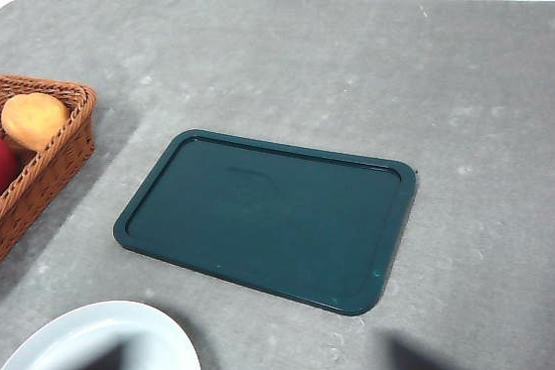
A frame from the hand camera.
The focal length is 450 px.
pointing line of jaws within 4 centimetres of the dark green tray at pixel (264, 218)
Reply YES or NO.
NO.
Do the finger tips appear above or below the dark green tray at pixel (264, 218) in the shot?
Below.
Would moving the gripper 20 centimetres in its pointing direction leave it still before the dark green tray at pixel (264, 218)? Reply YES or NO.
YES.
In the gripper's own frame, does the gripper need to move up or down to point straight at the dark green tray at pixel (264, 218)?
Down.
